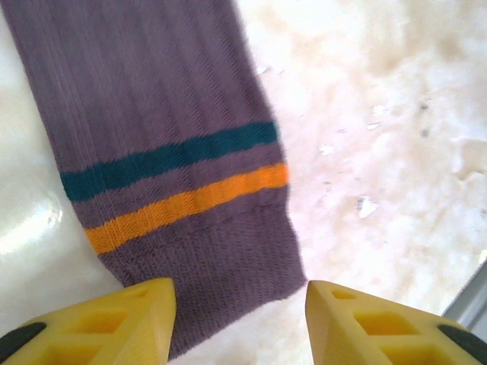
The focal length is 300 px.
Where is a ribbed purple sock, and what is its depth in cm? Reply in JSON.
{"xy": [156, 115], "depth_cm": 11.9}
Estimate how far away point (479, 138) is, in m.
0.219
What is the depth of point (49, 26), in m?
0.106
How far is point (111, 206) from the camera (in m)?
0.108
